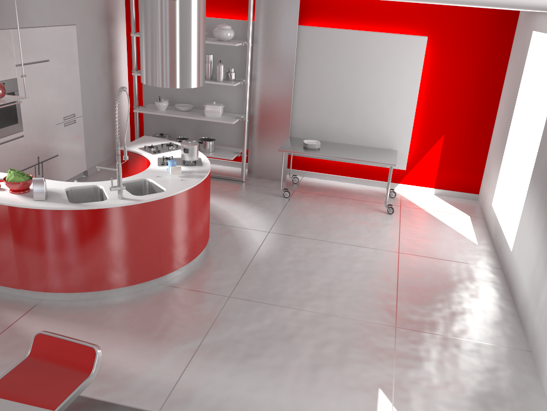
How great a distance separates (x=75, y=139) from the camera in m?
7.15

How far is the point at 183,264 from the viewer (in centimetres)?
508

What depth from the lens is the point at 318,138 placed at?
7.60 m

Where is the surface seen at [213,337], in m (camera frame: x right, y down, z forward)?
(-0.48, 1.06, 4.23)

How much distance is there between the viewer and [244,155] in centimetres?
759

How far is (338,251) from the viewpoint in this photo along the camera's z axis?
229 inches

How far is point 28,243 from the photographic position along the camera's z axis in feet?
14.3

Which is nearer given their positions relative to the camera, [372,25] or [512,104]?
[512,104]

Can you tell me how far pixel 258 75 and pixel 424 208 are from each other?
2956 mm

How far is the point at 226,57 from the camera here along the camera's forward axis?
7.51 m

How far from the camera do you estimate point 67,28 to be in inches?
262

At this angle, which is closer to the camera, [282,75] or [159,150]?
[159,150]

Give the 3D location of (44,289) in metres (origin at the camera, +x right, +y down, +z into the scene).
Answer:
(-1.94, 0.71, 4.52)

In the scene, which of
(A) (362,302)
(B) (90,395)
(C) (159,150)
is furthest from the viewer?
(C) (159,150)

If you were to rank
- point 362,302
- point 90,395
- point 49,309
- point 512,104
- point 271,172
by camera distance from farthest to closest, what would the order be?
point 271,172 → point 512,104 → point 362,302 → point 49,309 → point 90,395

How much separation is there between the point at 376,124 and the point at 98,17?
161 inches

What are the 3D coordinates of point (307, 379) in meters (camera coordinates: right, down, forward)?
(0.25, 1.26, 3.84)

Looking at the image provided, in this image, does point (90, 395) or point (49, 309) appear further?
point (49, 309)

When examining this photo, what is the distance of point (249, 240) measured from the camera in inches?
234

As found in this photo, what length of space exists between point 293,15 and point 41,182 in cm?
416

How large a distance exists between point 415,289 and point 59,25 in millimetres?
5173

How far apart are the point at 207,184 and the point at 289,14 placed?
3.05 metres

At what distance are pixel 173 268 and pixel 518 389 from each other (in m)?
3.07
